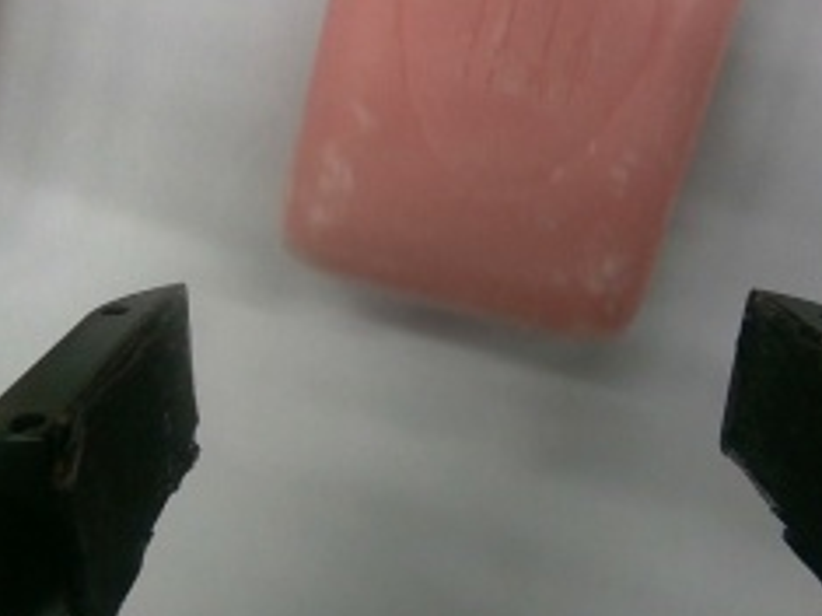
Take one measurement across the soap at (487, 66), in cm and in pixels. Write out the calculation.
Actual size: about 5.0 cm
Endpoints: (321, 29), (700, 115)
Size in the image = sqrt((700 - 321)^2 + (115 - 29)^2) = 389 px
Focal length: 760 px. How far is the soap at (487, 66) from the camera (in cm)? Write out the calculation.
Depth = focal length * actual size / size in the image = 760 * 5.0 / 389 = 9.8 cm
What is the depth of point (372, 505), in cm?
14.2
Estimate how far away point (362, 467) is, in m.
0.141
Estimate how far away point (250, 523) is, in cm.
14.5
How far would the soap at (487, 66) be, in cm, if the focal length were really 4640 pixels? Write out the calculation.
Depth = focal length * actual size / size in the image = 4640 * 5.0 / 389 = 59.6 cm
